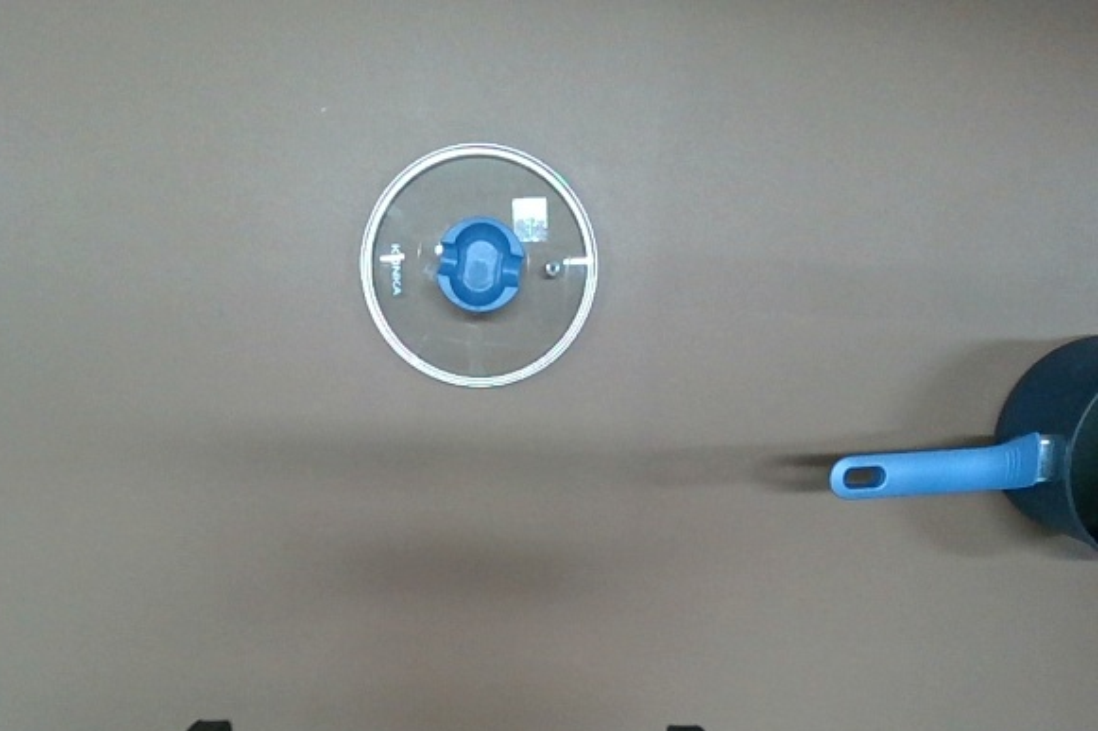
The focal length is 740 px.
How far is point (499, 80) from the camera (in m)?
0.509
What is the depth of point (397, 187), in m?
0.518
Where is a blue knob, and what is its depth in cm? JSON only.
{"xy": [482, 250], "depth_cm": 48.6}
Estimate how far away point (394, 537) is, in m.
0.577
